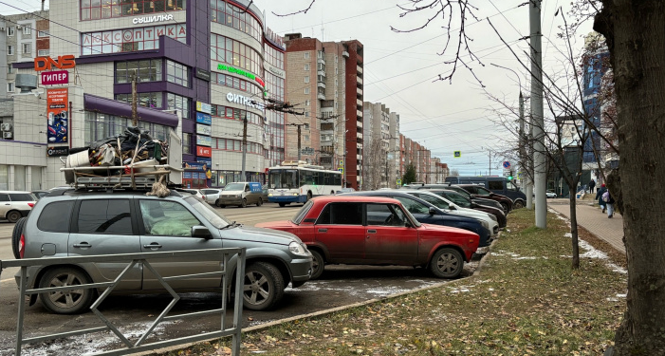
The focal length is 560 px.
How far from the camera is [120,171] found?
8.38 metres

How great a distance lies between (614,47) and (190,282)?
370cm

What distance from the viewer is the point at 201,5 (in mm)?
59518

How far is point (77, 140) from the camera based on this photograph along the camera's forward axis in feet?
141

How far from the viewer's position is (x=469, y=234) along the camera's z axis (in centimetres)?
1116

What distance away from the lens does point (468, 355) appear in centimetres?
523

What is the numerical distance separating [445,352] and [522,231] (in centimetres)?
1582

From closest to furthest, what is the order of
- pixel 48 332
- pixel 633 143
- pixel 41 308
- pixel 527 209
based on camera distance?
pixel 633 143 < pixel 48 332 < pixel 41 308 < pixel 527 209

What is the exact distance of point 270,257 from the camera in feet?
25.5

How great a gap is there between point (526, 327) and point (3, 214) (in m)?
27.5

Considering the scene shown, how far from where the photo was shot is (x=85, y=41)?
194ft

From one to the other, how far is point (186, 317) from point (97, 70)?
183 feet

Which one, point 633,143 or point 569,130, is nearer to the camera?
point 633,143

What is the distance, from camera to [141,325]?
4.67 meters

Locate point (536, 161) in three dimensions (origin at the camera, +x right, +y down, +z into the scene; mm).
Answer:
(7175, -562, 20054)

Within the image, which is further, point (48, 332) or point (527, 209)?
point (527, 209)

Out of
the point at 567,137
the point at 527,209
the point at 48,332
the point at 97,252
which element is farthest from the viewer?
the point at 527,209

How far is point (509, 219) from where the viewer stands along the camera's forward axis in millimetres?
27161

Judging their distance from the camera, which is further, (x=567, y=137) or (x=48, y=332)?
(x=567, y=137)

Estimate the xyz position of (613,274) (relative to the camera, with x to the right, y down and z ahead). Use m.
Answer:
(5.13, 1.77, 10.40)

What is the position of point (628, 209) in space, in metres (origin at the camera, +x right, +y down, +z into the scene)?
(1.74, 0.19, 3.36)

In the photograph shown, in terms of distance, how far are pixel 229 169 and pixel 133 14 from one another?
19.1m

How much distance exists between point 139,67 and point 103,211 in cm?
4996
